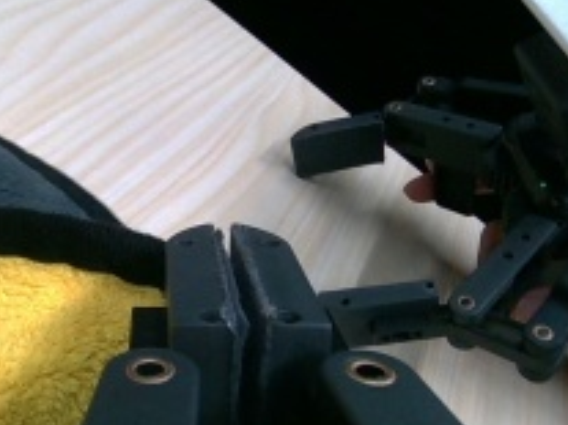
closer to camera (pixel (267,127) vs pixel (561,91)) = pixel (561,91)
pixel (174,423) z-depth (mm) = 61
pixel (503,366) range from camera (mm) = 282
pixel (113,313) depth estimate (mm) = 150
